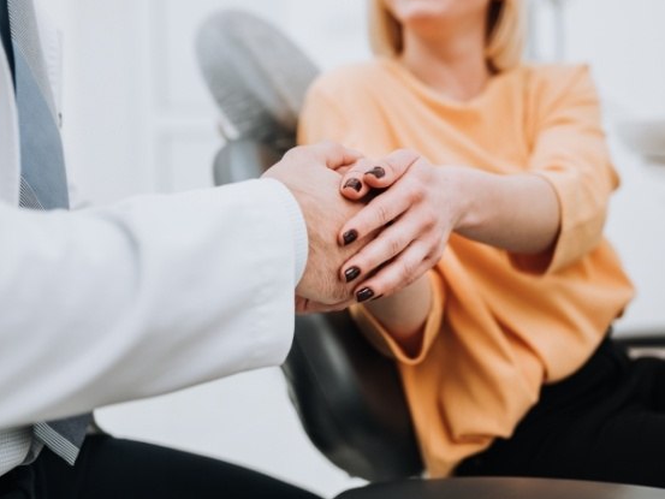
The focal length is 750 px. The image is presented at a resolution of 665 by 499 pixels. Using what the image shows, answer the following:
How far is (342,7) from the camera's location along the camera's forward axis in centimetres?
293

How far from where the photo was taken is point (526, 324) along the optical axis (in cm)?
90

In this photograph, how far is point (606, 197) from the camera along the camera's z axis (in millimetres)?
930

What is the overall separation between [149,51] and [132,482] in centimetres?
340

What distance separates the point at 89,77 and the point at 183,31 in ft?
1.74

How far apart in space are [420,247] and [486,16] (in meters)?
0.62

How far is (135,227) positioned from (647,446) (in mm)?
580

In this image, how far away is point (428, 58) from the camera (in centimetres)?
106

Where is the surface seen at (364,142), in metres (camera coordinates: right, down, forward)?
(0.04, -0.13, 0.92)

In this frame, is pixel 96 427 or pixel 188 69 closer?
pixel 96 427

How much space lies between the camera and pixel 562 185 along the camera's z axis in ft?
2.82

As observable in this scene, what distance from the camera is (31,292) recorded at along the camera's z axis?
0.42 metres

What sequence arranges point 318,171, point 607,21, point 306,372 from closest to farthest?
1. point 318,171
2. point 306,372
3. point 607,21

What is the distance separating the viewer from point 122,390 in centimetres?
47

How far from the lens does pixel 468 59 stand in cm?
109

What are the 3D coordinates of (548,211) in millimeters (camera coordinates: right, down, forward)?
(246, -44, 842)

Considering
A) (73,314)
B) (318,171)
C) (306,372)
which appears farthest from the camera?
(306,372)

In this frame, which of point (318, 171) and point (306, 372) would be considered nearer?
point (318, 171)

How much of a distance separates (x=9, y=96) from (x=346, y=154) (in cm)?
29

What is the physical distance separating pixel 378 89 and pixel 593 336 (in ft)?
1.39

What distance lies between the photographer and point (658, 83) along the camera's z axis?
224cm

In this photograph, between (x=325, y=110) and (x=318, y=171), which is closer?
(x=318, y=171)

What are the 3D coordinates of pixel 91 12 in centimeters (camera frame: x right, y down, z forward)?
(-119, -118, 377)
